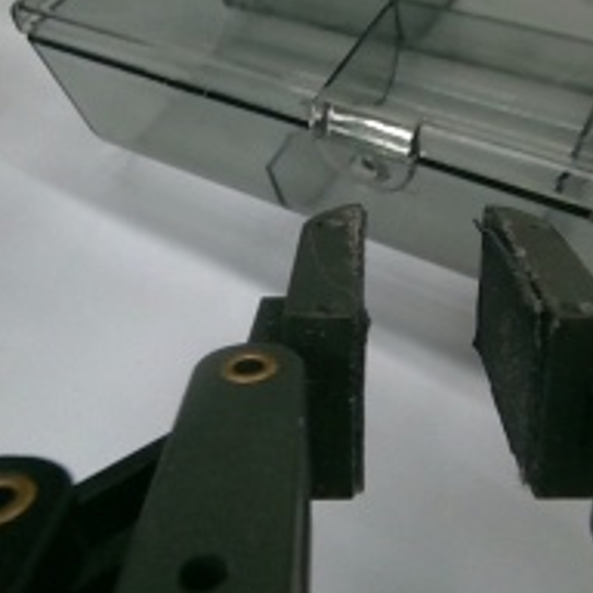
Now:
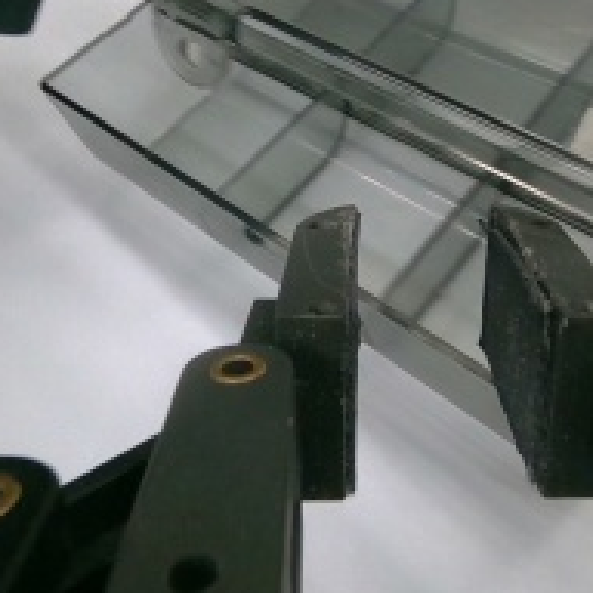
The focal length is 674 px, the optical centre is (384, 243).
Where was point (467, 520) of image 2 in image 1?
out of view
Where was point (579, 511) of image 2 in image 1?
out of view
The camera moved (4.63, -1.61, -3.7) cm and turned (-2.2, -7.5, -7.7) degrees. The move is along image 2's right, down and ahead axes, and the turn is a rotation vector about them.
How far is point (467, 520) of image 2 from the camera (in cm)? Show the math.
Match in image 1: out of view, so can't triangulate
Depth by eye ≈ 15.4 cm
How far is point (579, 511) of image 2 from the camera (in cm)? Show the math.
Match in image 1: out of view, so can't triangulate
Depth by eye ≈ 15.1 cm
